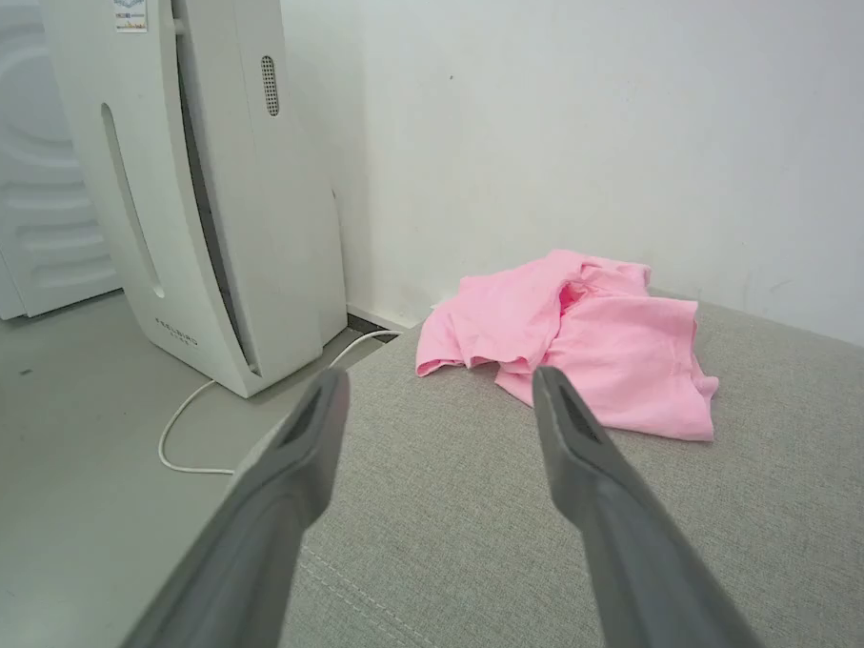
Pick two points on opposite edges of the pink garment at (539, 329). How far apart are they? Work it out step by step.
Actual size ≈ 22.6 cm
Opposite edges: (435, 310), (696, 359)
Size in pixels = √((696 − 435)² + (359 − 310)²) = 266 px
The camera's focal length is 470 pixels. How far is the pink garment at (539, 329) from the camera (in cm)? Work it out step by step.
Distance = focal length × actual size ÷ size in pixels = 470 × 22.6 ÷ 266 = 39.9 cm
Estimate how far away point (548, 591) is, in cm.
24.6
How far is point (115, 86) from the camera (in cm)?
67.9
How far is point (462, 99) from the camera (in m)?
0.789
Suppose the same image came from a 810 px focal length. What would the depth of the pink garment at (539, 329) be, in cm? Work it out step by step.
Distance = focal length × actual size ÷ size in pixels = 810 × 22.6 ÷ 266 = 68.8 cm
